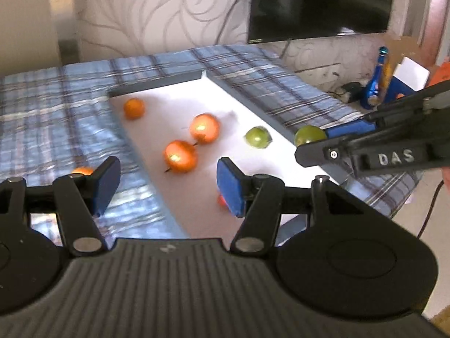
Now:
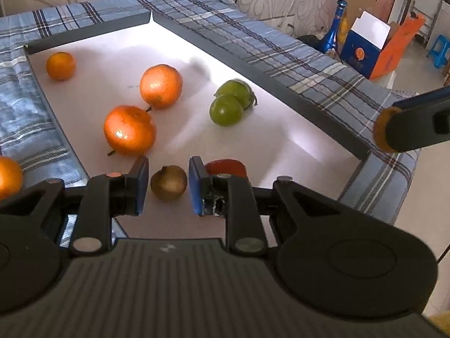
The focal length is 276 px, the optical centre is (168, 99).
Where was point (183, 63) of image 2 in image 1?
[223, 113]
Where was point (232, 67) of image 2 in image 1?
[260, 117]
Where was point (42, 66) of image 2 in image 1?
[120, 107]
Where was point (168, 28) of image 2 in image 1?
[216, 83]
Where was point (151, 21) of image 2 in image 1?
[203, 77]
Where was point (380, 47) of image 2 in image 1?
[419, 92]
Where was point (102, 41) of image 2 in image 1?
[164, 91]
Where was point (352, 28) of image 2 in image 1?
[394, 74]
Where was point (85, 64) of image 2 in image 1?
[151, 108]
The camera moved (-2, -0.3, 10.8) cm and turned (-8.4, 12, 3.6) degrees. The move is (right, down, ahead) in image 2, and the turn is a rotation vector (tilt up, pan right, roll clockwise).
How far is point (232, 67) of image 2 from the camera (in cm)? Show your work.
Match in image 1: (260, 117)
Lens distortion: small
With the camera's turn undone = (260, 117) rotated by (8.4, -12, -3.6) degrees = (199, 73)
Disparity in x = 199 - 232 = -33 px
Pixels from centre = 199 - 168 = 31 px
Depth = (focal length * move right - pixels from centre * move ahead) / disparity = (276 * (-2) - 31 * 10.8) / (-33) = (-552 - 334.8) / (-33) = -886.8 / (-33) = 26.9 cm
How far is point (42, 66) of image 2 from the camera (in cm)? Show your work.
Match in image 1: (120, 107)
Lens distortion: too large to triangulate
Depth by eye ≈ 28.1 cm
